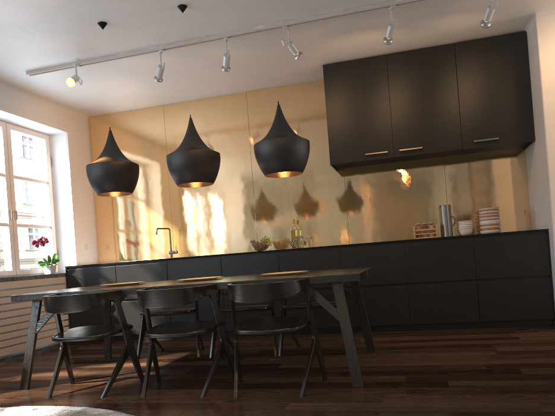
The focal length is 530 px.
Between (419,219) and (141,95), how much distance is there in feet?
11.3

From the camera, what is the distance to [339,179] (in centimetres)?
601

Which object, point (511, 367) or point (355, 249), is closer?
point (511, 367)

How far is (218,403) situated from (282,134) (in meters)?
1.88

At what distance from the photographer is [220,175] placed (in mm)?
6369

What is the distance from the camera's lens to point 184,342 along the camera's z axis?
539 centimetres

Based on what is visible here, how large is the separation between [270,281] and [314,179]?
2.95 metres

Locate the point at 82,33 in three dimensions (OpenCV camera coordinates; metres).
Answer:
(-1.62, -1.45, 4.50)

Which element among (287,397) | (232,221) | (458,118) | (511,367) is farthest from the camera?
(232,221)

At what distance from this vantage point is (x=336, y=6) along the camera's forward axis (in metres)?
4.40

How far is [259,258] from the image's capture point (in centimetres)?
545

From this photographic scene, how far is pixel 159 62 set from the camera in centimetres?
528

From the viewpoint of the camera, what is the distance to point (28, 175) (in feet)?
160

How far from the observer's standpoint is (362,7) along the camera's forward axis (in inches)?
175

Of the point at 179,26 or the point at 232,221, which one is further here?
the point at 232,221

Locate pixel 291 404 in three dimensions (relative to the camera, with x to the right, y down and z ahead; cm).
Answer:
(8, 107, 281)

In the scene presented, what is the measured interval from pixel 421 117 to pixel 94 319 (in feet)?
13.6

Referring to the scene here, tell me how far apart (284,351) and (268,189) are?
7.46ft

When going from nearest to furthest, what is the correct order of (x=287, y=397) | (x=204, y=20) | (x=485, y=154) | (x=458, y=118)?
(x=287, y=397), (x=204, y=20), (x=458, y=118), (x=485, y=154)

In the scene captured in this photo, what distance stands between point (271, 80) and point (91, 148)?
254cm

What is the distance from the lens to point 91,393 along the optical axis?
11.1 feet

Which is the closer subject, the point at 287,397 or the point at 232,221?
the point at 287,397

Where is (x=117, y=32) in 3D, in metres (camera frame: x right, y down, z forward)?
(-1.34, -1.46, 4.55)
